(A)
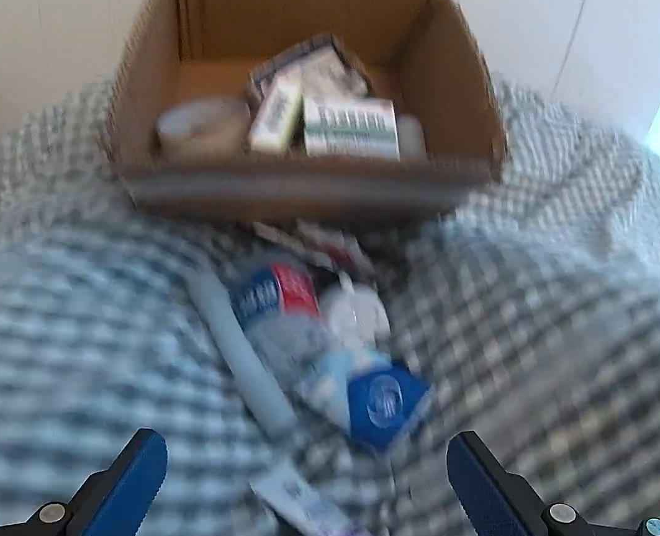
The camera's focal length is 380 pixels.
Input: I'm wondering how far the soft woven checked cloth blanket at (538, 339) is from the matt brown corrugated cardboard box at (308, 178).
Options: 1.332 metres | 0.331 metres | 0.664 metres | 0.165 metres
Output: 0.165 metres
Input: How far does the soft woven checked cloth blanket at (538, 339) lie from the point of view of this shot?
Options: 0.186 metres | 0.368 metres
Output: 0.186 metres
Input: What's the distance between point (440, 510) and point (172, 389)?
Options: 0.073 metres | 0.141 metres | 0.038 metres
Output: 0.141 metres
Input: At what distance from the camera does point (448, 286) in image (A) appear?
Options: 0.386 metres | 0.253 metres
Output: 0.253 metres
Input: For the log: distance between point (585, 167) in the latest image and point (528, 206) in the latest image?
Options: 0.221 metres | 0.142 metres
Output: 0.142 metres
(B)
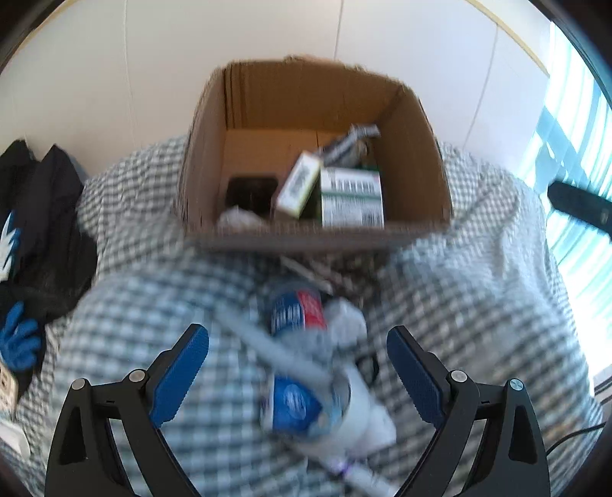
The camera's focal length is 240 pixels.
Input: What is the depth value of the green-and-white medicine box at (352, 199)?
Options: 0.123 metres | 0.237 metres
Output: 0.237 metres
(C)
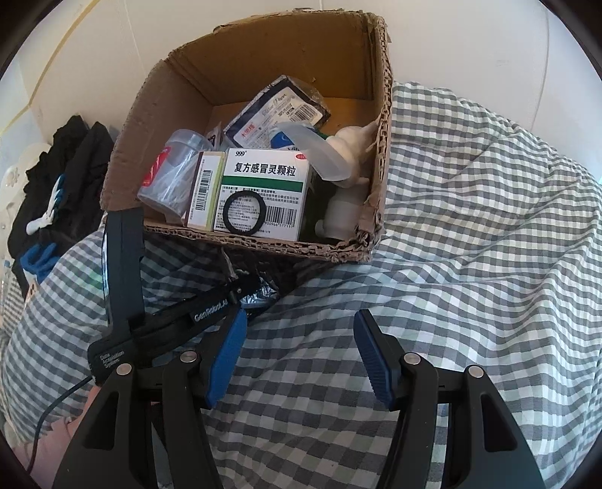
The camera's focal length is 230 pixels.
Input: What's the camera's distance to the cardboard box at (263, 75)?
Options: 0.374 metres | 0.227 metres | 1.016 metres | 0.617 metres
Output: 0.227 metres
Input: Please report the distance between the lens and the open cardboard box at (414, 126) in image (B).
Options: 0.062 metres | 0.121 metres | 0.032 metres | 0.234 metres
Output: 0.234 metres
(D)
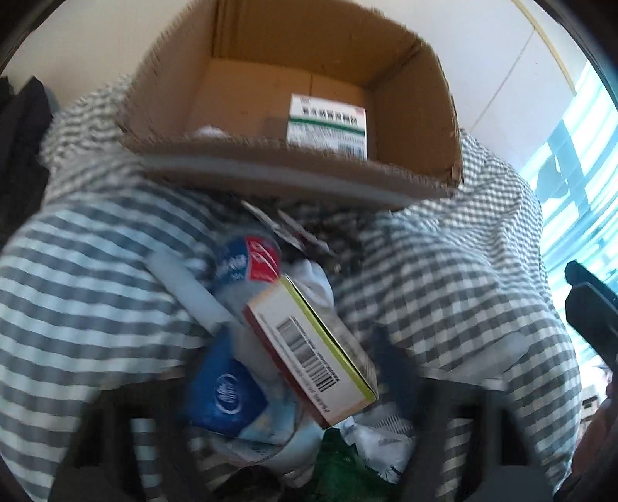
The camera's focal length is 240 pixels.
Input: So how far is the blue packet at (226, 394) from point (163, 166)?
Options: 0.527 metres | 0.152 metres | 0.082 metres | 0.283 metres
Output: 0.152 metres
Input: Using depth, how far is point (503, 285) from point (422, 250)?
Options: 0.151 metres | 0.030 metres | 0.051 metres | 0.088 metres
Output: 0.088 metres
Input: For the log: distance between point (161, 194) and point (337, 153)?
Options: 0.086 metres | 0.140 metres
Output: 0.140 metres
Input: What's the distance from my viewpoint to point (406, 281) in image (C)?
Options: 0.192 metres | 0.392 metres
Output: 0.192 metres
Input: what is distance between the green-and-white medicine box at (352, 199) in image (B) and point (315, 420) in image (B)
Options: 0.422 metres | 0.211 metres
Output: 0.211 metres
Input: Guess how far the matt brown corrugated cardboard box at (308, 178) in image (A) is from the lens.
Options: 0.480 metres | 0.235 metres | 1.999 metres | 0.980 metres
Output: 0.235 metres
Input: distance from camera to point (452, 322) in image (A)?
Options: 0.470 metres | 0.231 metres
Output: 0.231 metres
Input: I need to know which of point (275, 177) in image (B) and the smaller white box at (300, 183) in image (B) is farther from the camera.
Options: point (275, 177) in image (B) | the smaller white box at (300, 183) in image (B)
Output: point (275, 177) in image (B)
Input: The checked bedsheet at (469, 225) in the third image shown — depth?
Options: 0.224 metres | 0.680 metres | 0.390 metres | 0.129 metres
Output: 0.224 metres
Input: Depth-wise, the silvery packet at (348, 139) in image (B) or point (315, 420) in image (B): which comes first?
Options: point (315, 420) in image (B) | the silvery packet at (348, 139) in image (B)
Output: point (315, 420) in image (B)
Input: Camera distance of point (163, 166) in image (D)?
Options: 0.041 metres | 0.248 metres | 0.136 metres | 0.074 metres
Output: 0.136 metres
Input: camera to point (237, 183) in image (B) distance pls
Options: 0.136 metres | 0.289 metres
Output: 0.289 metres
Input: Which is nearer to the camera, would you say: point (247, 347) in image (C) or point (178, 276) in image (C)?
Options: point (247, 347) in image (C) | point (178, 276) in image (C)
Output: point (247, 347) in image (C)
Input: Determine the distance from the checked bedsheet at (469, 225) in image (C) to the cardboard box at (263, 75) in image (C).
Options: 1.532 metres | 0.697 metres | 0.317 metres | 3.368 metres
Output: 0.317 metres
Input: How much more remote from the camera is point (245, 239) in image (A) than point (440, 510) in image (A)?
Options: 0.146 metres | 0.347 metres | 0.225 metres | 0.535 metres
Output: 0.146 metres
